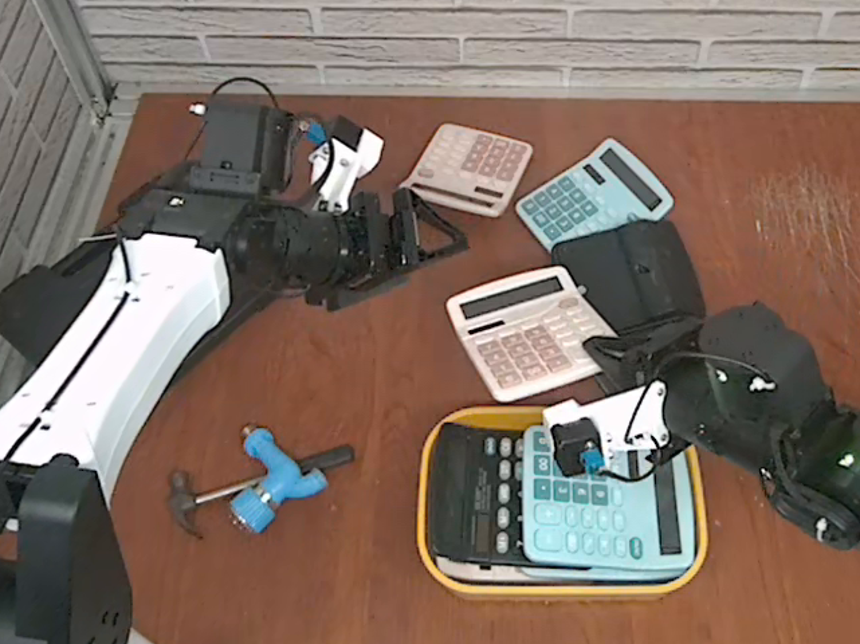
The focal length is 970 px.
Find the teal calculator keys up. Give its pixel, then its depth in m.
(609, 188), 1.104 m
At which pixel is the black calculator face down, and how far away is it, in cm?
(648, 273), 101.4 cm
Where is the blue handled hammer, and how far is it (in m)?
(255, 505), 0.862 m
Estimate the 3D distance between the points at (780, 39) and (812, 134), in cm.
12.5
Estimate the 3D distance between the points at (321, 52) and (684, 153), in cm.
47.1
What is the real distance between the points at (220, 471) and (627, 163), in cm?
54.0
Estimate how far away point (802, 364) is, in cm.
61.2
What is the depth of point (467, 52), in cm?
122.6
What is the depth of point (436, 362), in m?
0.994
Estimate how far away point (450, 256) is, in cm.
78.9
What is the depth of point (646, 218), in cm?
107.1
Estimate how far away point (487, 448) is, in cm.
87.1
